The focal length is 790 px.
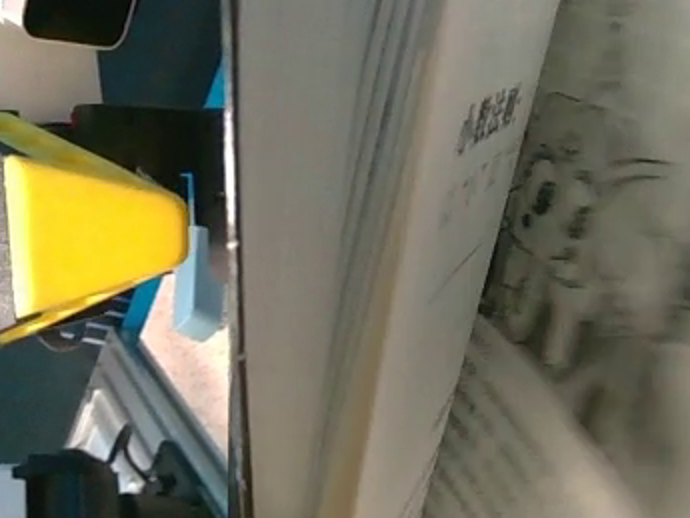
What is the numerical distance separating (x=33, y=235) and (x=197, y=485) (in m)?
0.50

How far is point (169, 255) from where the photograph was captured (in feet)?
0.54

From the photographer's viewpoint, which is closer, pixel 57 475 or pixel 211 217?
pixel 211 217

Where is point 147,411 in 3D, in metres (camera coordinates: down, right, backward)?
(0.145, -0.189, -0.727)

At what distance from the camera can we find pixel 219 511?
0.59 meters

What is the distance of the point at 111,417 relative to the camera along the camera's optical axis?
0.79 metres

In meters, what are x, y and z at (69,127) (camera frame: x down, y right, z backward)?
(-0.042, -0.087, -0.241)

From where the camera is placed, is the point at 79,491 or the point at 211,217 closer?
the point at 211,217

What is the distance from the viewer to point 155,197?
164 millimetres

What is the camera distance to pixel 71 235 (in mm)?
159

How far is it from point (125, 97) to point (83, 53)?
1.786ft

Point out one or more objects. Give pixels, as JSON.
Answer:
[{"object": "pages", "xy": [643, 259]}]

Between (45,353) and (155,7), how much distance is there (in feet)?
1.25

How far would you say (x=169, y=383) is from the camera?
70.5cm

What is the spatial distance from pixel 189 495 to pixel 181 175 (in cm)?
40.8

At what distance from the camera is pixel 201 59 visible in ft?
2.65

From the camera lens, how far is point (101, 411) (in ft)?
2.65
